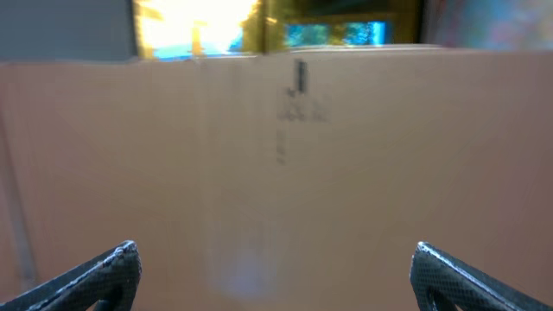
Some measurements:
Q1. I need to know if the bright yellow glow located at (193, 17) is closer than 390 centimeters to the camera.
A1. yes

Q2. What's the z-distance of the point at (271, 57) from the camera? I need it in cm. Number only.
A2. 59.6

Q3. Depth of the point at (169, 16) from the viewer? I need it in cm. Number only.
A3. 248.8

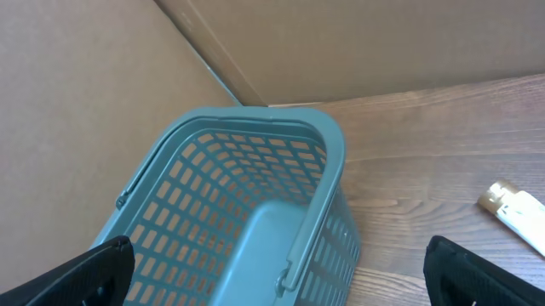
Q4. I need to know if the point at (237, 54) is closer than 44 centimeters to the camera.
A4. no

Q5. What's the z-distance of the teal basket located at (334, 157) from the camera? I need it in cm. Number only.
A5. 25.1

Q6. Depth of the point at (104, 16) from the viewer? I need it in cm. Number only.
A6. 55.9

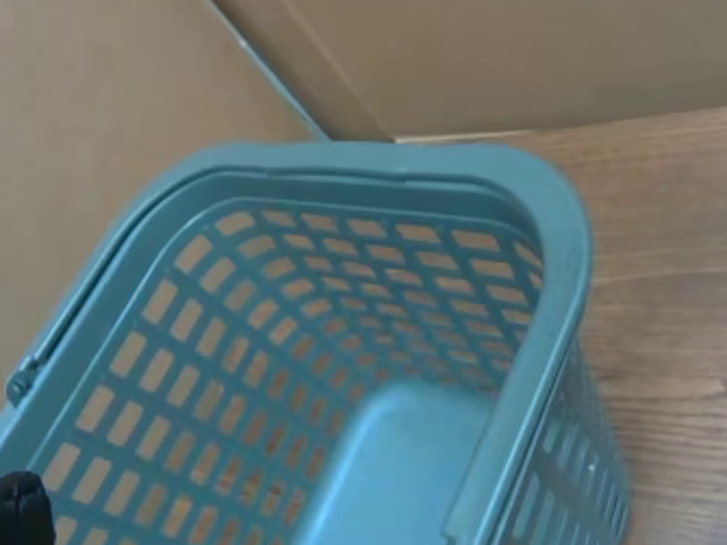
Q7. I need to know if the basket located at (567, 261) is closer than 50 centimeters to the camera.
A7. yes

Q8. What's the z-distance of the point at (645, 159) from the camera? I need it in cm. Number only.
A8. 60.0

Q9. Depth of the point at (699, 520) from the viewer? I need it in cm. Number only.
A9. 43.1

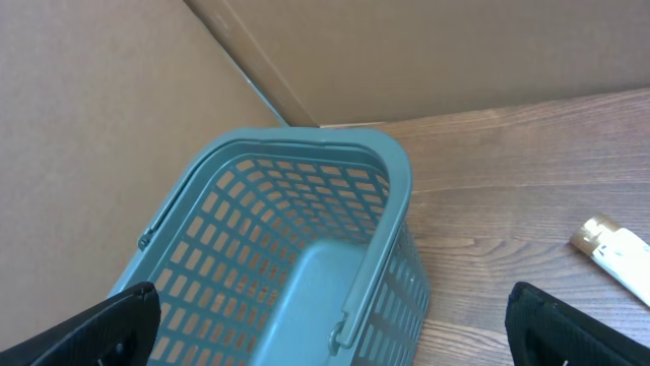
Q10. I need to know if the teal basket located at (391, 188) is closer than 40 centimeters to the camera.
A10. yes

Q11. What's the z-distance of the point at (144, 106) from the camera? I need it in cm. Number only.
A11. 58.4

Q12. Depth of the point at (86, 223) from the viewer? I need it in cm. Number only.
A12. 50.1

